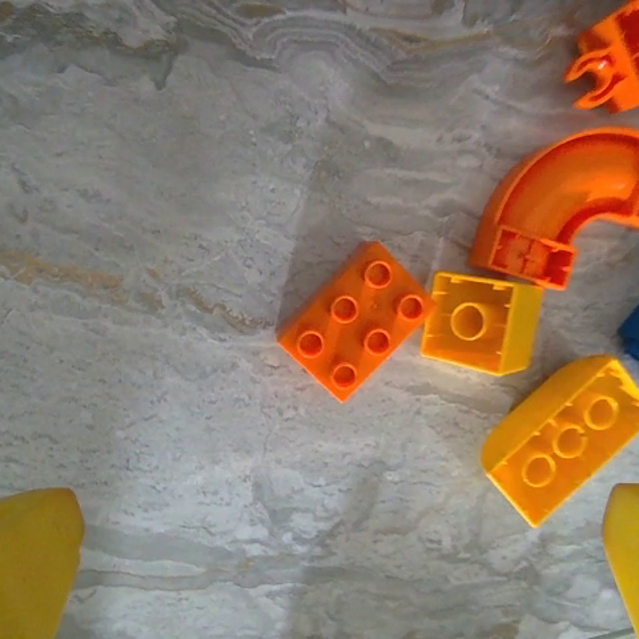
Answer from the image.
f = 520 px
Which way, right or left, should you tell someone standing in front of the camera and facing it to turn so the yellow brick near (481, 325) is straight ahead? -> left
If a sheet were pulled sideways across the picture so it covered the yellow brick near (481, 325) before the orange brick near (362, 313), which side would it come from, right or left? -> right
